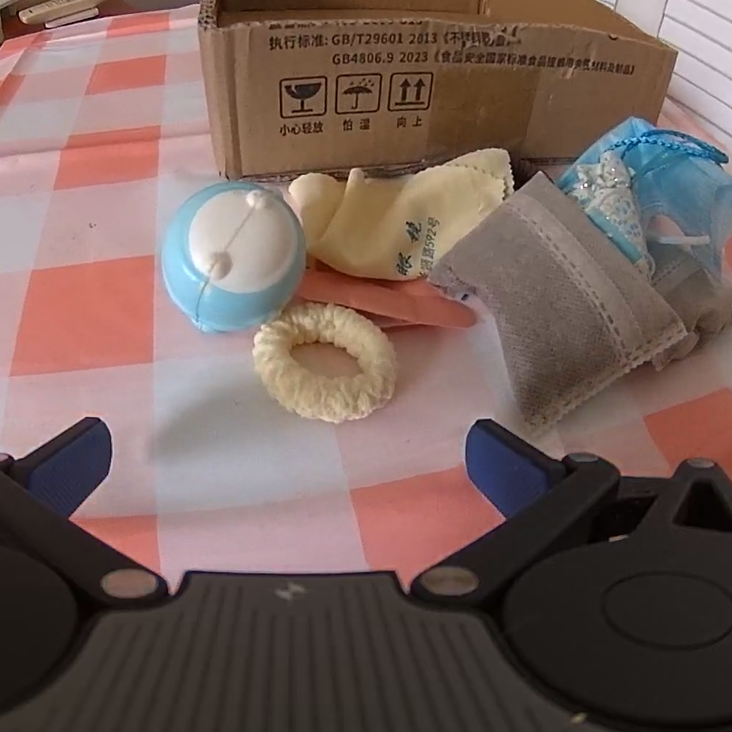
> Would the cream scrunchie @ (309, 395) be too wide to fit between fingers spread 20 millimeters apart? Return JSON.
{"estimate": true}
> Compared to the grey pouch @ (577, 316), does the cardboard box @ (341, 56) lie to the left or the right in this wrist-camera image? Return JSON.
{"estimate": "left"}
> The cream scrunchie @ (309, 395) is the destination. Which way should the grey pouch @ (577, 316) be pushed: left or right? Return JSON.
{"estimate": "left"}
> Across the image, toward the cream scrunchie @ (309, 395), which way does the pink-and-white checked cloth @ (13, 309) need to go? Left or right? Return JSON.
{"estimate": "right"}
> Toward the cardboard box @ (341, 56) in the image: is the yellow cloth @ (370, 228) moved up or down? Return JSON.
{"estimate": "up"}
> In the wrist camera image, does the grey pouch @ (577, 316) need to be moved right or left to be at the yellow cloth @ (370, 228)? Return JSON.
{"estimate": "left"}
